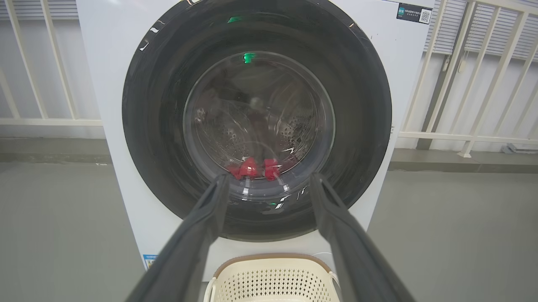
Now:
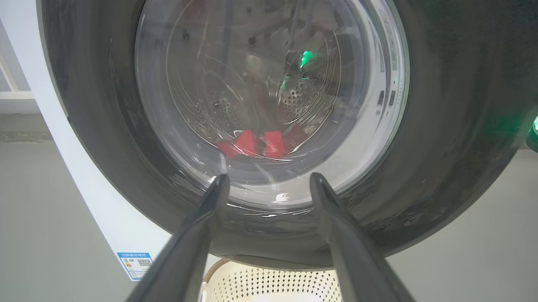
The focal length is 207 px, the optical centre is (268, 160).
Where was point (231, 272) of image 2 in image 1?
[235, 273]
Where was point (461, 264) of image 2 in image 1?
[440, 278]
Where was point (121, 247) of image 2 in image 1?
[148, 249]
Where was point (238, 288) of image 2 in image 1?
[241, 289]
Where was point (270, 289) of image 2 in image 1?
[267, 291]
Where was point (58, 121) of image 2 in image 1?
[120, 147]
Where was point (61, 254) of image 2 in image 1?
[88, 257]
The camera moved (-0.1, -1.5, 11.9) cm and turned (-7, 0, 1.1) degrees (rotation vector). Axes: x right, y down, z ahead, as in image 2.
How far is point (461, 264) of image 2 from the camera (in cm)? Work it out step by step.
Same point in image 1: (440, 278)
Lens distortion: too large to triangulate
Estimated depth ≈ 62.6 cm
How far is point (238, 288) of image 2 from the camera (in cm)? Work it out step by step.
Same point in image 1: (241, 289)
Lens distortion: small
Without the rotation = (241, 289) rotated by (7, 0, -1.1) degrees = (245, 257)
Disparity in y = 257 - 288 = -31 px
Pixels from centre = 257 - 160 = 97 px
Depth = (focal length · move down - pixels from centre · move ahead) / disparity = (207 · (-1.5) - 97 · 11.9) / (-31) = (-310.5 - 1154.3) / (-31) = -1464.8 / (-31) = 47.3 cm
